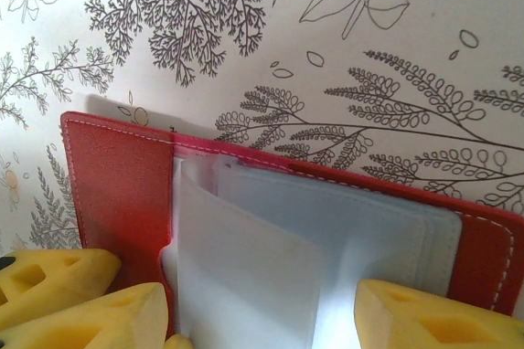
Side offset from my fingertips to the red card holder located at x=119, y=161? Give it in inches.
2.1 inches to the left, roughly.
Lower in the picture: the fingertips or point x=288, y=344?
Point x=288, y=344 is lower in the picture.
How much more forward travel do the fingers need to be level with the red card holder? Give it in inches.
Roughly 2.1 inches ahead of the tips.
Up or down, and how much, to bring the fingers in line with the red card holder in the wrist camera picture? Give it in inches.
You need 0.6 inches up.
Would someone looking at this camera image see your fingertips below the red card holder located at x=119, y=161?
Yes.
